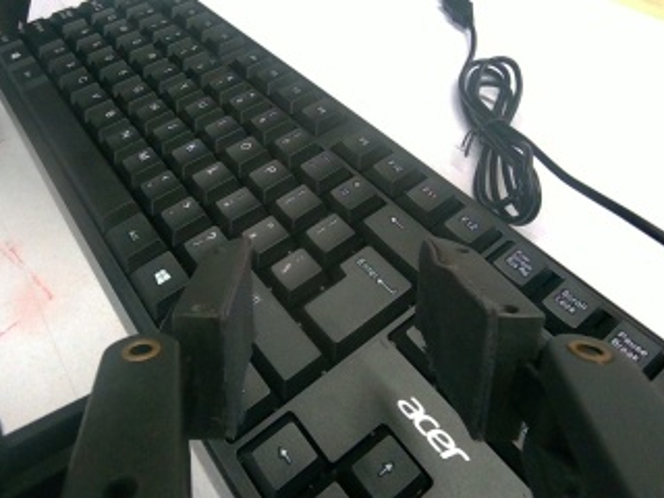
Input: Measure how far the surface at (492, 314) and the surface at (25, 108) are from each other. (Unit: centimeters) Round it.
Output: 24 centimeters
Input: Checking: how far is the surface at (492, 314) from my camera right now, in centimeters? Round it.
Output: 7 centimeters
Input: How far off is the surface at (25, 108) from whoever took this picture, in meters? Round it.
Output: 0.22 meters
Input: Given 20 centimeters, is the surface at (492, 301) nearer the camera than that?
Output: Yes
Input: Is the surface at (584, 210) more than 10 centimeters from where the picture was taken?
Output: Yes
